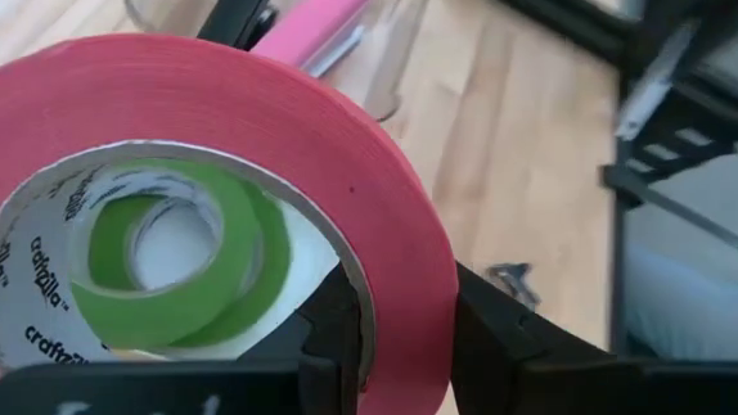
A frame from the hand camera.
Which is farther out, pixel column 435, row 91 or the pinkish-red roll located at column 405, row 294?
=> pixel column 435, row 91
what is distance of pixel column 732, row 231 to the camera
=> 188.0 centimeters
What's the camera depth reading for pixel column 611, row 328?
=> 39.0 centimeters
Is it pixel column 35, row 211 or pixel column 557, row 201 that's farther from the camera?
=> pixel column 557, row 201
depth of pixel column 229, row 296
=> 23.3 centimeters
